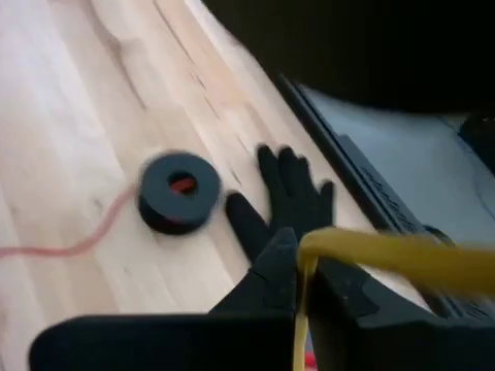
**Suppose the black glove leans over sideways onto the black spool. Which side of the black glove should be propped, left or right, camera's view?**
left

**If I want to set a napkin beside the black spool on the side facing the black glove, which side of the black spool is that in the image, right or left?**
right

